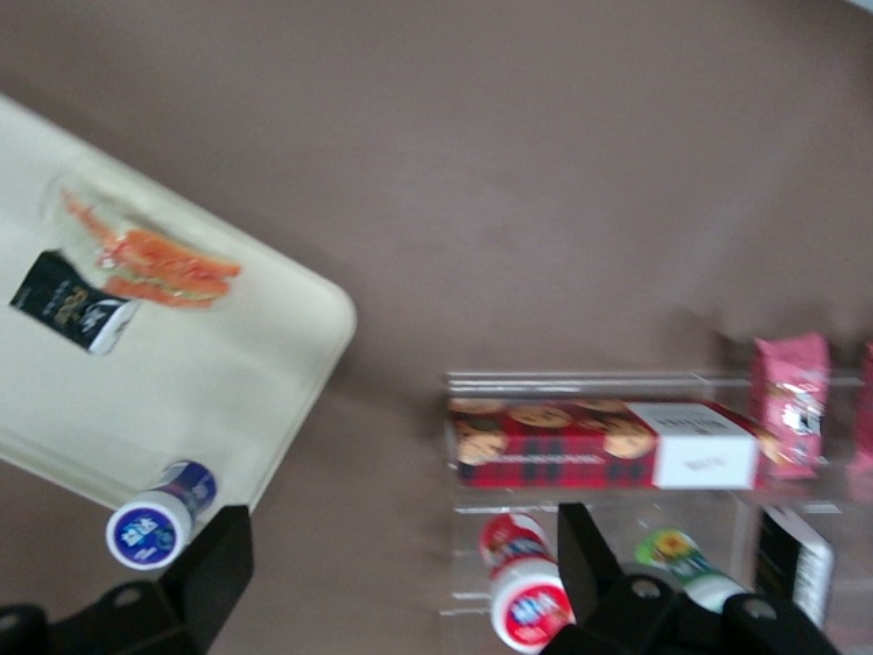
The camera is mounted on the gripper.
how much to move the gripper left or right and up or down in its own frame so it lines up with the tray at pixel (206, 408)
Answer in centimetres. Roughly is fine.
left 20, then down 6
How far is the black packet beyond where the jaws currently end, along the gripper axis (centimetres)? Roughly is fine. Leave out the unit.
26
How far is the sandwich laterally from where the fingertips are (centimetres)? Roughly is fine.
left 23
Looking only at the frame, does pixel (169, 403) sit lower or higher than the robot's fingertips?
higher
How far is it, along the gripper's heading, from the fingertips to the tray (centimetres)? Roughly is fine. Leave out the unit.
30
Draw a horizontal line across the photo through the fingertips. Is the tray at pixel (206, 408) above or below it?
above
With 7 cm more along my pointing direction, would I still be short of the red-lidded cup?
yes
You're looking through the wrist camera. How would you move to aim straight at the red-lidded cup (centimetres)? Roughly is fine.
right 6, then down 13
